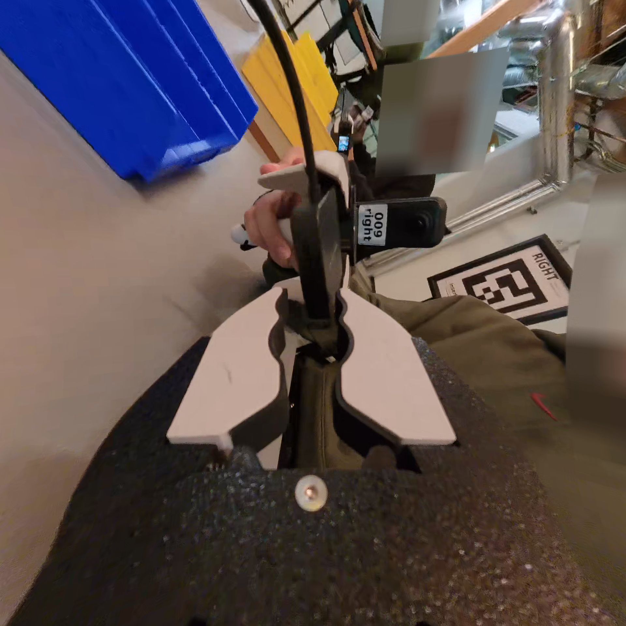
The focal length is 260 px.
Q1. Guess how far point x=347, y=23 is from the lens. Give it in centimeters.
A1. 206.5 cm

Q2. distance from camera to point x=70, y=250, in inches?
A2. 8.2 in

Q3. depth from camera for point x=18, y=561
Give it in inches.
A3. 5.4 in

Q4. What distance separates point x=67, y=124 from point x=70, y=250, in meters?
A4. 0.131 m

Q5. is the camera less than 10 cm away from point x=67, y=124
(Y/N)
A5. N

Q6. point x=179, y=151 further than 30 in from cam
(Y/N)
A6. N

